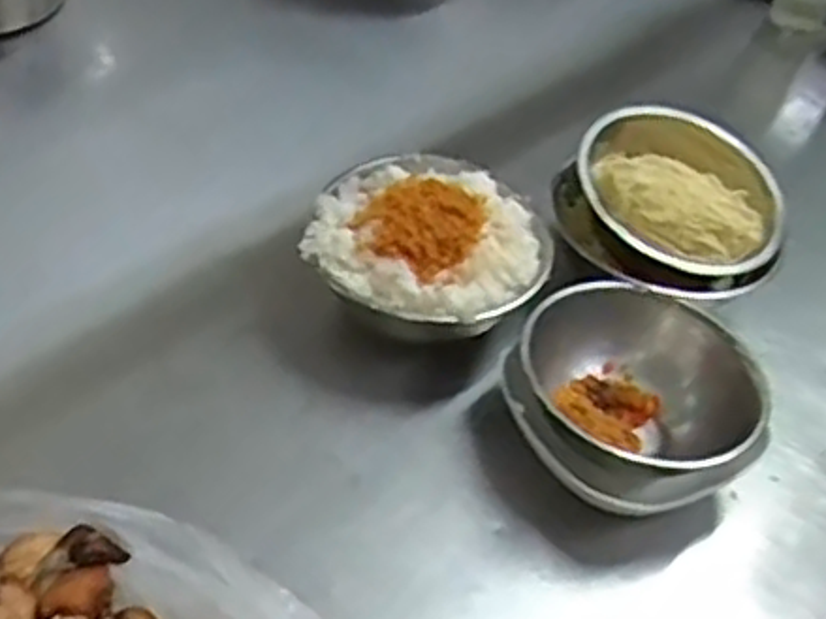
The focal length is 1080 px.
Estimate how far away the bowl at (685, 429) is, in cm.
69.8
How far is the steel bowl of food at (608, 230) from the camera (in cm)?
78.0
